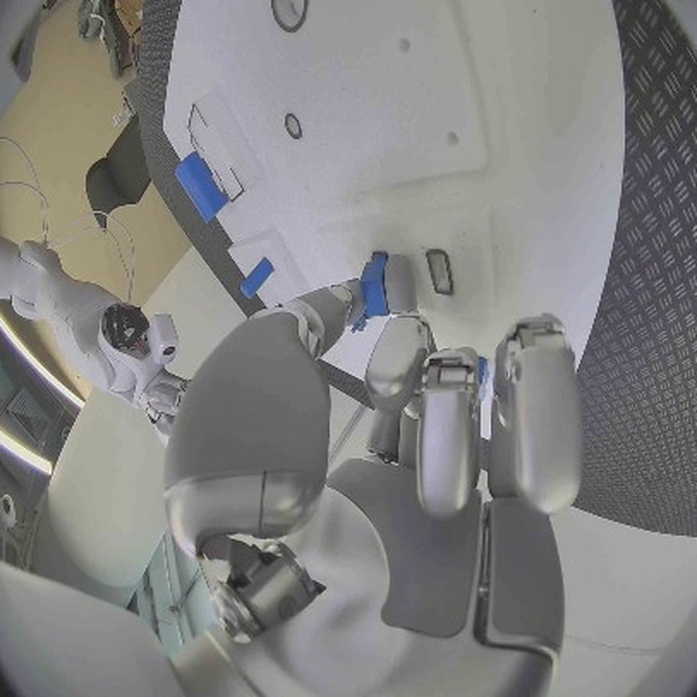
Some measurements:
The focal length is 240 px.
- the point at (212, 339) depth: 1377 millimetres
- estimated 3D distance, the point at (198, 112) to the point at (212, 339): 1497 millimetres
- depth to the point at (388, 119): 70 millimetres
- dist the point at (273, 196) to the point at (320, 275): 68 millimetres
